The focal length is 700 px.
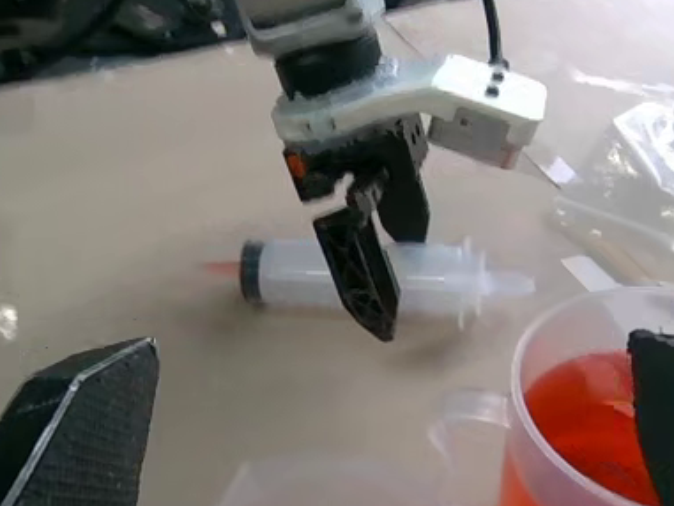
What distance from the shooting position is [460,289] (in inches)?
13.88

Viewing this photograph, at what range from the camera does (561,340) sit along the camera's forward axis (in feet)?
0.75

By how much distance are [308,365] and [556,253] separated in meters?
0.16

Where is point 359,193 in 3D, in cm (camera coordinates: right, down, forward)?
(1.0, -2.5, 30.9)

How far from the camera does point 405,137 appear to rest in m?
0.32

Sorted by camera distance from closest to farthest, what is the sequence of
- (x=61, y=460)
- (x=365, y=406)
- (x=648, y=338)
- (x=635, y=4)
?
(x=61, y=460) → (x=648, y=338) → (x=365, y=406) → (x=635, y=4)

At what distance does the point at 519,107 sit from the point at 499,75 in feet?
0.07

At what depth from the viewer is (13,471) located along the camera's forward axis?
0.06 m

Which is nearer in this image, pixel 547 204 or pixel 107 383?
pixel 107 383

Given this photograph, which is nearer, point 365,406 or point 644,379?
point 644,379

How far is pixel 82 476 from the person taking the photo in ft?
0.24

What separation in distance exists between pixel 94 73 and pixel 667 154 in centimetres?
48.9

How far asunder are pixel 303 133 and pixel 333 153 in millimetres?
18

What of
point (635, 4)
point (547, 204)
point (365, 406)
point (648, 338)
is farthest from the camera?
point (635, 4)

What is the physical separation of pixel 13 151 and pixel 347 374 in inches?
15.13

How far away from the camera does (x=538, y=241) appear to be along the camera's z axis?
1.380ft

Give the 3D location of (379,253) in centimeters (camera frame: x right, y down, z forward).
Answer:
(1.9, 0.1, 31.5)

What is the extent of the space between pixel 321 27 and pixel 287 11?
0.01 metres

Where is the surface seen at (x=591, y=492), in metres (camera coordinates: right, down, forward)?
(0.065, 0.062, 0.176)

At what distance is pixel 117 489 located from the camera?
84 millimetres

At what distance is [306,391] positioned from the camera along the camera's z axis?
335 millimetres

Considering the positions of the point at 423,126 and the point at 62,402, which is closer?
the point at 62,402

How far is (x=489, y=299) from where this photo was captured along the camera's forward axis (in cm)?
37.0
